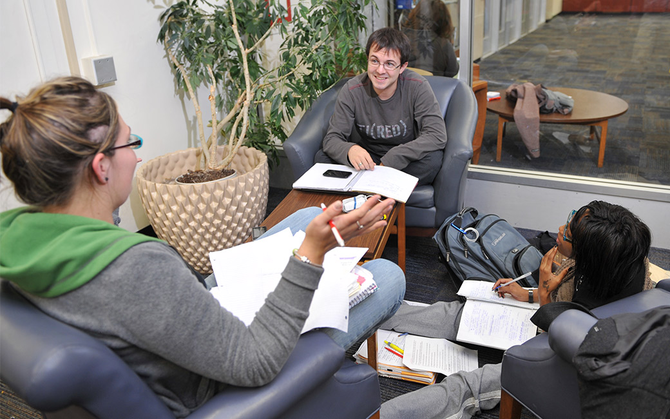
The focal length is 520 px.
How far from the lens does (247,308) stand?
1283mm

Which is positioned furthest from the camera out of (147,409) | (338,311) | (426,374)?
(426,374)

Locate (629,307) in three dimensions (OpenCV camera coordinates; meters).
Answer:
(0.80, 0.27, 1.39)

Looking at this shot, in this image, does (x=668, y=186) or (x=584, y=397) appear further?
(x=668, y=186)

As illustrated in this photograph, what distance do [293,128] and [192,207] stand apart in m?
1.49

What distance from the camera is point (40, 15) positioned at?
2.42 metres

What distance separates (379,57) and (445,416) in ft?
5.84

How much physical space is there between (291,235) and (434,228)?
4.56 ft

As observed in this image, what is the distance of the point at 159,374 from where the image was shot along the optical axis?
1.03 meters

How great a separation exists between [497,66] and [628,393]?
252 cm

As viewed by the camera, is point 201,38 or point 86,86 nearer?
point 86,86

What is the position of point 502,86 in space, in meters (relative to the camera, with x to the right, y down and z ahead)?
(1.05, -0.78, 3.25)

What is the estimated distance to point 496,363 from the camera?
2.01 metres

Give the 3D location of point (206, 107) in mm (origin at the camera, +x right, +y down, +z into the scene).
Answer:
(-867, -685, 3482)

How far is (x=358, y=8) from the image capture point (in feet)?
10.0

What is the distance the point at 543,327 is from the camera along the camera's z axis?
4.87ft

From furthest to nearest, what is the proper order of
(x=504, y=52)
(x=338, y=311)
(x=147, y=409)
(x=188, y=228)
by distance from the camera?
1. (x=504, y=52)
2. (x=188, y=228)
3. (x=338, y=311)
4. (x=147, y=409)

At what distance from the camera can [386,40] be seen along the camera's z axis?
2.69 metres

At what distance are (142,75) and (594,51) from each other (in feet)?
8.43

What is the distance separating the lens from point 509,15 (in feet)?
10.1

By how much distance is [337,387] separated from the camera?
1285 millimetres

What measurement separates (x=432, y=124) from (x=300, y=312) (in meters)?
1.86

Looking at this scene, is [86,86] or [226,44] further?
[226,44]
